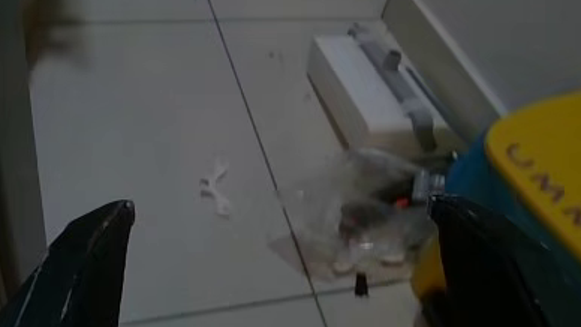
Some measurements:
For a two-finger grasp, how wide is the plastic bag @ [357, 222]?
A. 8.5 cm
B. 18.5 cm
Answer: B
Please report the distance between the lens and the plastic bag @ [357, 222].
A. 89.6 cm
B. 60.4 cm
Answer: A
